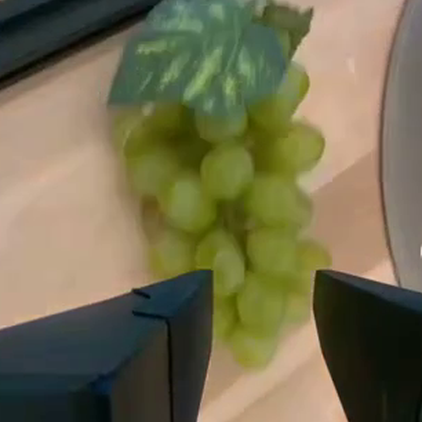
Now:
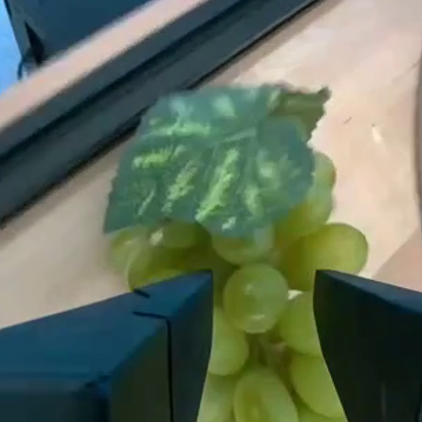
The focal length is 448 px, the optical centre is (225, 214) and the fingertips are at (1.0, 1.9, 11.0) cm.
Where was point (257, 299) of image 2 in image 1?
[227, 173]
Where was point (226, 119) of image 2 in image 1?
[217, 22]
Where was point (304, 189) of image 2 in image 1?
[274, 85]
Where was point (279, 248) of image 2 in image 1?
[251, 137]
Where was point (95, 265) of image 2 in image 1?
[93, 130]
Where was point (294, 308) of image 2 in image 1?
[256, 185]
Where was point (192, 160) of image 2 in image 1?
[185, 52]
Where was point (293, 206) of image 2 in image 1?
[264, 97]
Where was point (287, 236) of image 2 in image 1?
[258, 126]
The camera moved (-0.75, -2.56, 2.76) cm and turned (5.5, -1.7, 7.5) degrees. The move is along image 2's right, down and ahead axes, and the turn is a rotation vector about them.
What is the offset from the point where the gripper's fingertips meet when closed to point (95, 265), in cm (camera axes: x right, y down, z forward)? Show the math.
Match in image 1: (93, 130)
Lens distortion: small
With the camera's turn undone = (93, 130) rotated by (-5.5, 1.7, -7.5) degrees = (102, 191)
Parallax in y = 191 - 265 = -74 px
Pixels from centre = 191 - 214 = -23 px
Depth = (focal length * move down - pixels from centre * move ahead) / parallax = (448 * (-2.56) - (-23) * 2.76) / (-74) = (-1146.88 - (-63.48)) / (-74) = -1083.4 / (-74) = 14.6 cm
Right of the camera = (x - centre x) * depth / focal length = (95 - 225) * 14.6 / 448 = -4.2 cm
Down from the camera = (y - centre y) * depth / focal length = (265 - 214) * 14.6 / 448 = 1.7 cm
From the fingertips = (right, down, depth) - fingertips = (-4.2, 1.7, 14.6) - (1.0, 1.9, 11.0) = (-5.2, -0.2, 3.6) cm
If I closed now, would that point be between the fingertips? no
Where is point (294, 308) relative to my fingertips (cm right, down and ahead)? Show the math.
Match in image 1: (256, 185)
Lens distortion: small
With the camera's turn undone = (256, 185) rotated by (-5.5, 1.7, -7.5) degrees = (268, 223)
Parallax in y = 223 - 308 = -85 px
Pixels from centre = 223 - 214 = 9 px
Depth = (focal length * move down - pixels from centre * move ahead) / parallax = (448 * (-2.56) - 9 * 2.76) / (-85) = (-1146.88 - 24.84) / (-85) = -1171.72 / (-85) = 13.8 cm
Right of the camera = (x - centre x) * depth / focal length = (294 - 225) * 13.8 / 448 = 2.1 cm
Down from the camera = (y - centre y) * depth / focal length = (308 - 214) * 13.8 / 448 = 2.9 cm
From the fingertips = (right, down, depth) - fingertips = (2.1, 2.9, 13.8) - (1.0, 1.9, 11.0) = (1.1, 1.0, 2.8) cm
If I closed now, would that point be between the fingertips? no
